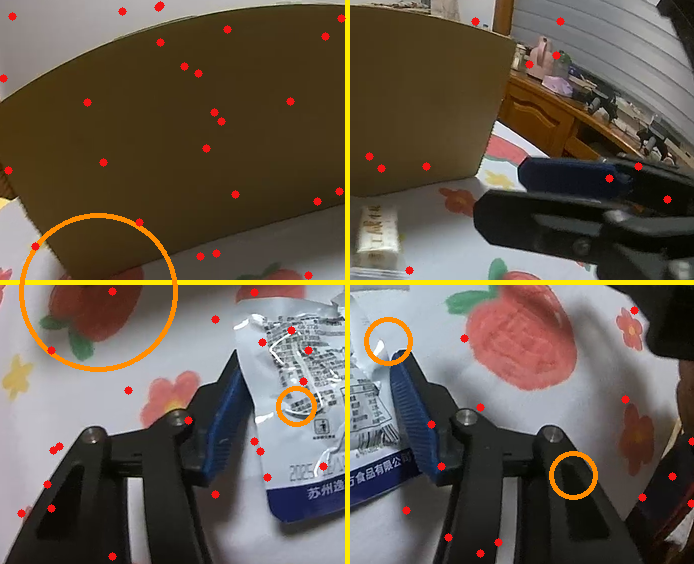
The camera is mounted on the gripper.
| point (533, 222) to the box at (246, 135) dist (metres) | 0.122 |
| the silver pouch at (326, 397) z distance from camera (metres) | 0.097 |
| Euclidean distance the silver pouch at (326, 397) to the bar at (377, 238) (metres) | 0.087 |
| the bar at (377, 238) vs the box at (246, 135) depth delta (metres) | 0.030 |
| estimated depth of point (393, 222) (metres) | 0.166 |
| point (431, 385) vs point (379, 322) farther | point (379, 322) |
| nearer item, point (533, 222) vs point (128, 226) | point (533, 222) |
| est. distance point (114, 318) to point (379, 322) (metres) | 0.138 |
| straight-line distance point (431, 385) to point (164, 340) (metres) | 0.118 |
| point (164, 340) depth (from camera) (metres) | 0.125 |
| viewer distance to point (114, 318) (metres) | 0.128 |
